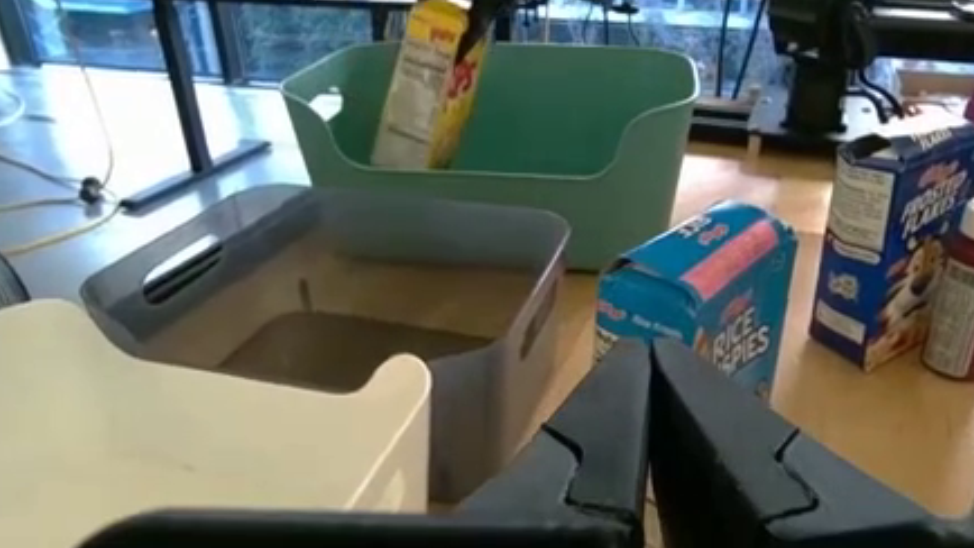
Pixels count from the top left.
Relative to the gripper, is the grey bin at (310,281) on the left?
Yes
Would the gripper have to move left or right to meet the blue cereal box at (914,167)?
Right
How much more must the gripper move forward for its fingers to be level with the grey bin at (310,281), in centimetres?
About 31.3 centimetres
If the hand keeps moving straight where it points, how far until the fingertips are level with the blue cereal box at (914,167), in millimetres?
About 246 millimetres
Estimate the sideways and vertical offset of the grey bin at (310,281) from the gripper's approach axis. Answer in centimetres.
Left 17.3 centimetres / down 11.9 centimetres
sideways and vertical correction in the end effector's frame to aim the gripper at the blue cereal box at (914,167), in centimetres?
Right 15.4 centimetres / down 3.0 centimetres
